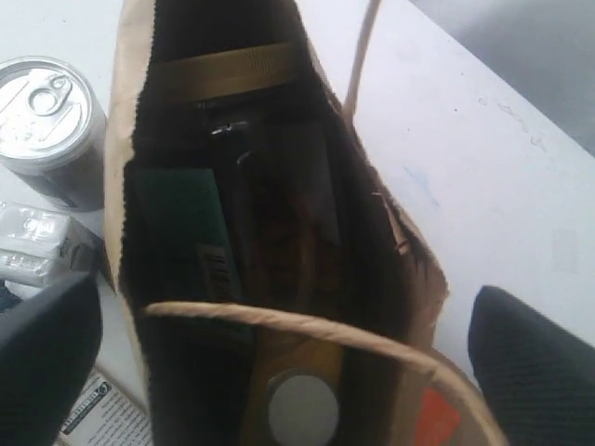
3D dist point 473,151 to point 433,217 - 8.8 cm
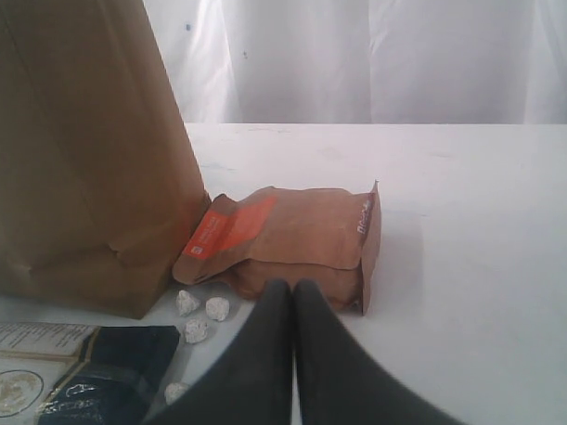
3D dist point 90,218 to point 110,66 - 11.4 cm
